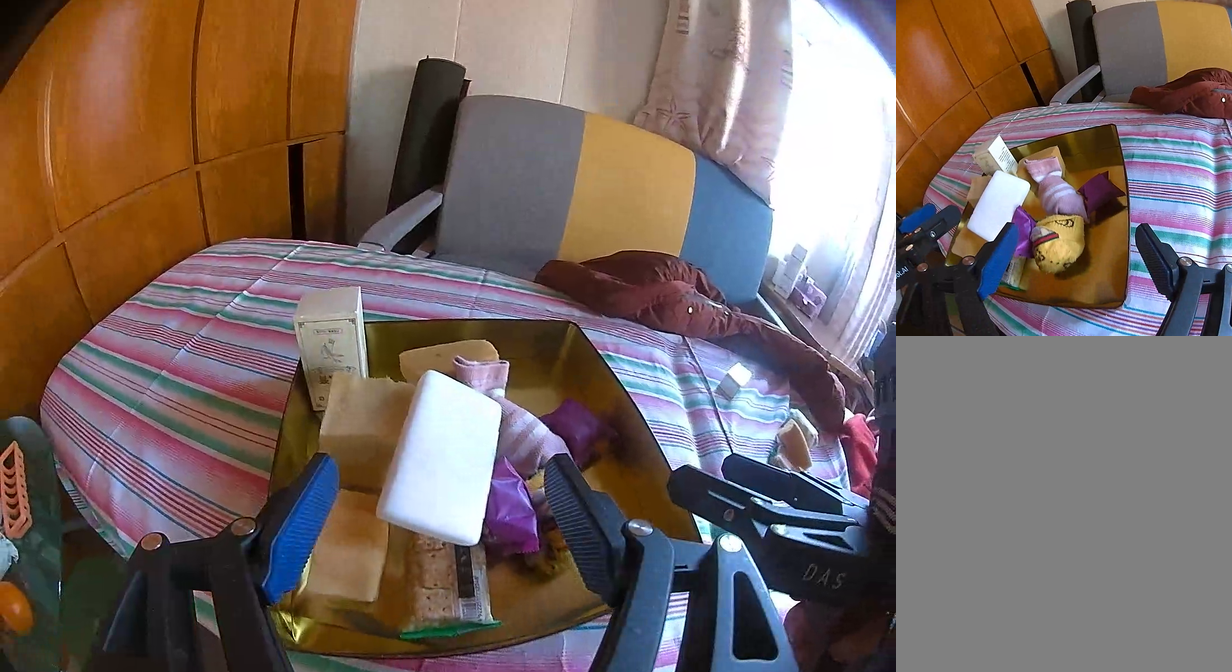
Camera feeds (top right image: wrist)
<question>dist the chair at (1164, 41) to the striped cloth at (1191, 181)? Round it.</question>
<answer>0.79 meters.</answer>
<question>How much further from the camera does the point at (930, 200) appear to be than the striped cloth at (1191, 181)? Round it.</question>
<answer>0.28 meters.</answer>
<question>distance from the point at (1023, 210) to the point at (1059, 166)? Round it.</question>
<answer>0.10 meters.</answer>
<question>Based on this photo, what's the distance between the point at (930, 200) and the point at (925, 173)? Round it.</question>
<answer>0.27 meters.</answer>
